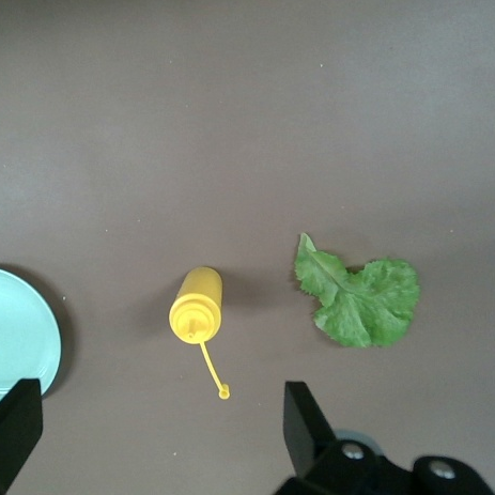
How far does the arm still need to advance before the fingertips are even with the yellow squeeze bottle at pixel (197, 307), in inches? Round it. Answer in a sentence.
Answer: The forward distance from the fingertips along the gripper's pointing direction to the yellow squeeze bottle at pixel (197, 307) is 8 in.
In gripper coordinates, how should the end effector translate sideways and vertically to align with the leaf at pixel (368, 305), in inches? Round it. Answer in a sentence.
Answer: The alignment correction needed for the leaf at pixel (368, 305) in the gripper's frame is 9 in to the right and 2 in down.
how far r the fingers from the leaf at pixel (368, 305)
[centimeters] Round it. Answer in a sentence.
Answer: Measured at the fingertips, my distance to the leaf at pixel (368, 305) is 40 cm.
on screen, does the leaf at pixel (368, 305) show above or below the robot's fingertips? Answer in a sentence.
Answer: In the image, the leaf at pixel (368, 305) is above the robot's fingertips.
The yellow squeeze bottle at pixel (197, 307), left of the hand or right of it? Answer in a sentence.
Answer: From the hand's current position, the yellow squeeze bottle at pixel (197, 307) is to the right.
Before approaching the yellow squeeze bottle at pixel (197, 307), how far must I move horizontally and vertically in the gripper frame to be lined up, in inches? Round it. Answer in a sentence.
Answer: The in-plane displacement from the gripper axis to the yellow squeeze bottle at pixel (197, 307) amounts to 1 in to the right and 1 in down.
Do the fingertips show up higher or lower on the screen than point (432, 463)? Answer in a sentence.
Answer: The fingertips are higher in the picture.
